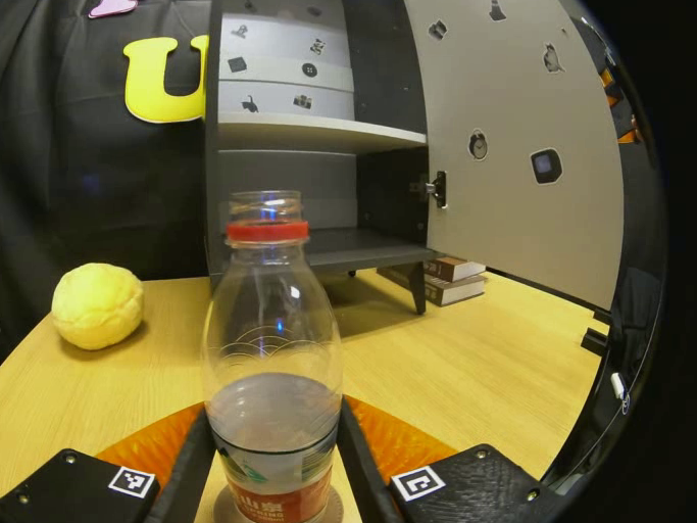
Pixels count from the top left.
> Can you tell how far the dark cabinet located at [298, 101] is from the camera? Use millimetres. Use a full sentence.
In this image, the depth of the dark cabinet located at [298, 101] is roughly 648 mm.
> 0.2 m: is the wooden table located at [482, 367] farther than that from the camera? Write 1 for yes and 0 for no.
1
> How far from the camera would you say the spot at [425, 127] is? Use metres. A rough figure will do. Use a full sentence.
The z-distance from the camera to the spot at [425, 127] is 0.52 m.
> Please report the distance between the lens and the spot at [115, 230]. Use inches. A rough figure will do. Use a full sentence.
In this image, the depth of the spot at [115, 230] is roughly 26 in.
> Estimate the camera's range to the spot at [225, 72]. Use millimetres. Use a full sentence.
The distance between the lens and the spot at [225, 72] is 549 mm.
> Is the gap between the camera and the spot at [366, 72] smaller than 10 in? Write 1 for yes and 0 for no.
0
